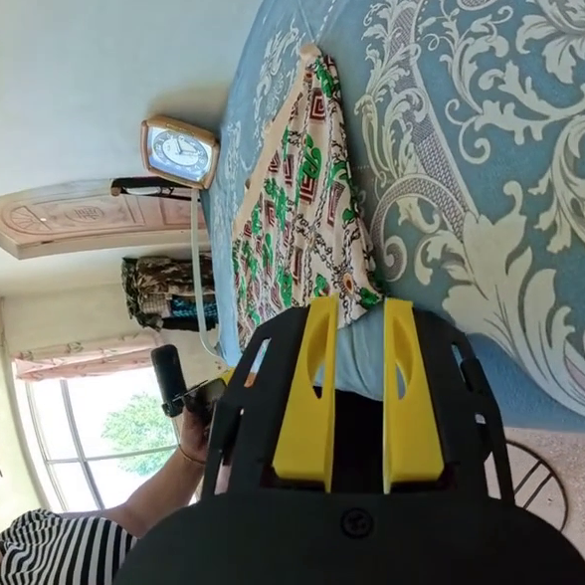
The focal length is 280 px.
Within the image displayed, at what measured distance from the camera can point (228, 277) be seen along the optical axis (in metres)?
1.099

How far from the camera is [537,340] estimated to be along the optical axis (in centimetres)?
9.8

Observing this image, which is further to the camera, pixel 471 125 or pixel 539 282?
pixel 471 125

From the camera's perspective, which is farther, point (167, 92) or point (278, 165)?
point (167, 92)

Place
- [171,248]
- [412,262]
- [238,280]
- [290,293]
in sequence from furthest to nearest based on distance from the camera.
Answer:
[171,248], [238,280], [290,293], [412,262]

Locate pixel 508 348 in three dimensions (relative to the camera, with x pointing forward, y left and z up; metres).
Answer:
(0.113, -0.112, -0.029)

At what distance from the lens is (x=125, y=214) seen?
82.78 inches

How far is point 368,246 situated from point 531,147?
0.153 metres

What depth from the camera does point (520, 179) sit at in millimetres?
103

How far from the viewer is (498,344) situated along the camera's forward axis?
0.392 ft

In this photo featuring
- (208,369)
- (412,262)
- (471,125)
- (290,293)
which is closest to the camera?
(471,125)

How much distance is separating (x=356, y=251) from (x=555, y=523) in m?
0.999

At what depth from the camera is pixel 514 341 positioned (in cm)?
11.0

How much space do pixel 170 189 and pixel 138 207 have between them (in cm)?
54.7

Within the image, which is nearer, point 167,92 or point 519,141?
point 519,141

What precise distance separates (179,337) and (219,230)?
265.6cm

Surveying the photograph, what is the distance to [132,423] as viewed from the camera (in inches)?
130.85

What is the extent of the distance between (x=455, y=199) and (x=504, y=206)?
0.037m

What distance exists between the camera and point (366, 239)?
23.8 centimetres

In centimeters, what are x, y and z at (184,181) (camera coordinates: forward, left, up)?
(148.2, 63.0, 61.6)

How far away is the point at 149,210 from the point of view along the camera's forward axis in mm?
2133

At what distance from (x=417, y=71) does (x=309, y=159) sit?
0.177m

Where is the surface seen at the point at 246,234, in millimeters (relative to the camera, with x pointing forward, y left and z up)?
(716, 122, 149)
